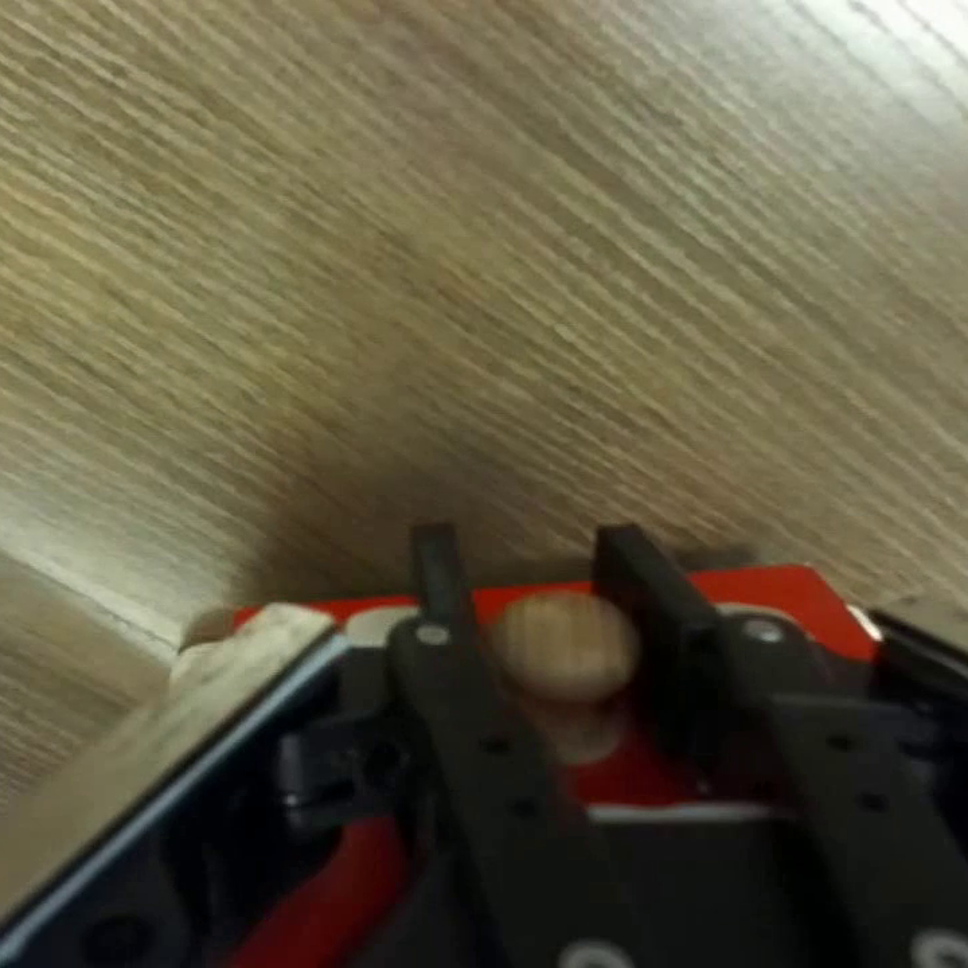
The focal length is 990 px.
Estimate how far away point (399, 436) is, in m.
0.195
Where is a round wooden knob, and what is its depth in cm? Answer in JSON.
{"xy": [562, 640], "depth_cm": 15.4}
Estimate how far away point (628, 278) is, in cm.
18.3
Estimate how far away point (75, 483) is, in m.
0.200
